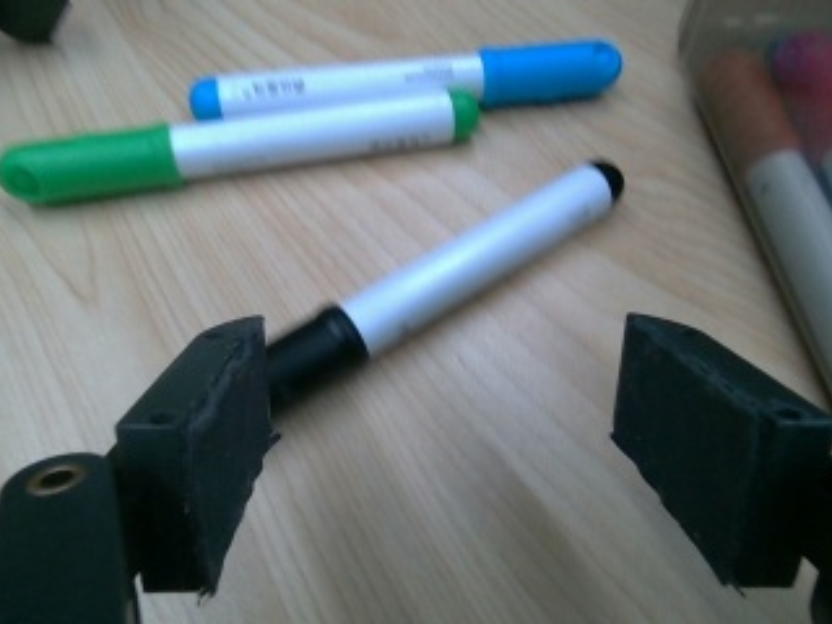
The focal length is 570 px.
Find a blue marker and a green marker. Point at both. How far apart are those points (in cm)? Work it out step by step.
Blue marker: pixel (549, 71), depth ≈ 17.5 cm
Green marker: pixel (89, 165), depth ≈ 15.0 cm
Difference across the image ≈ 13.4 cm
Depth difference = 17.5 − 15.0 = 2.5 cm
Straight-line distance = √(difference across the image² + depth difference²) = √(13.4² + 2.5²) = 13.6 cm
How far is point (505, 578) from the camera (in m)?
0.116
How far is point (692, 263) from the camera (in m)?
0.157
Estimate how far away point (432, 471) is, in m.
0.126
